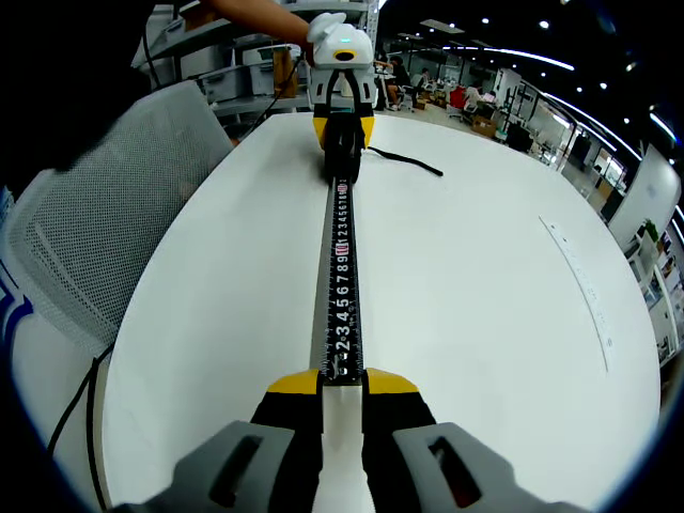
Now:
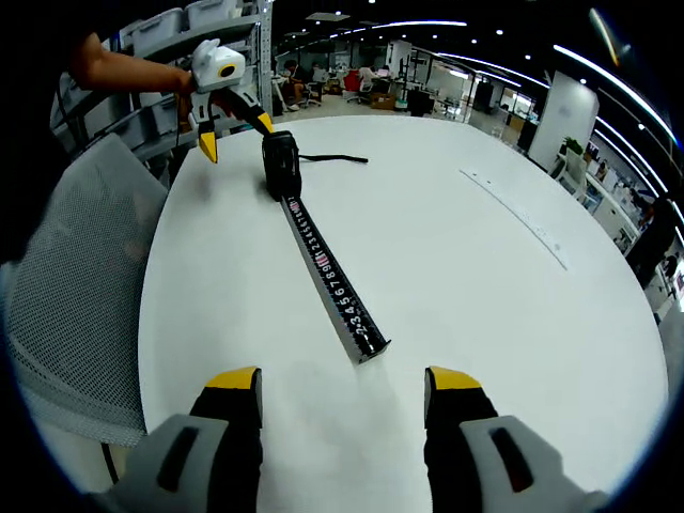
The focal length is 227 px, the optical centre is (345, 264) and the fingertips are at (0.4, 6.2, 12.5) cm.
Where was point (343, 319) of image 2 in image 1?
[328, 323]
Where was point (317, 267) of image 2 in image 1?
[332, 254]
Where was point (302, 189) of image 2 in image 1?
[360, 178]
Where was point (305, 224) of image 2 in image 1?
[343, 208]
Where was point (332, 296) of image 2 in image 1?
[331, 292]
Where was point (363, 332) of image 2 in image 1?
[343, 350]
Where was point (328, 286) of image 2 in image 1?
[332, 279]
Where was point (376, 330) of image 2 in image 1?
[359, 354]
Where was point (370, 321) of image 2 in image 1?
[358, 338]
